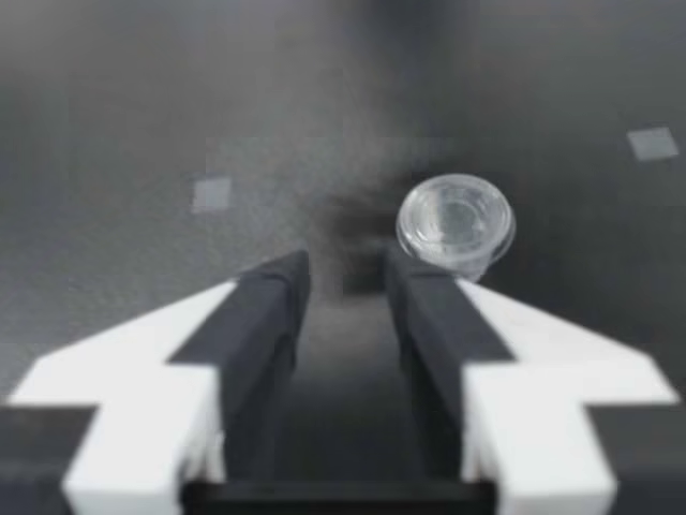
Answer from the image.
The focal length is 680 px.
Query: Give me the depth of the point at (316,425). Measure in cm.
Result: approx. 25.6 cm
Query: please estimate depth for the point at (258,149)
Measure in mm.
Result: approx. 350 mm
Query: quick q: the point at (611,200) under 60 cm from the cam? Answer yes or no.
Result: yes
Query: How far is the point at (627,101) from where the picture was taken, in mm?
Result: approx. 332 mm
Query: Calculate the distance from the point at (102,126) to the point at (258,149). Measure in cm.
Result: approx. 9.6 cm
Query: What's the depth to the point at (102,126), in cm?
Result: approx. 37.8 cm
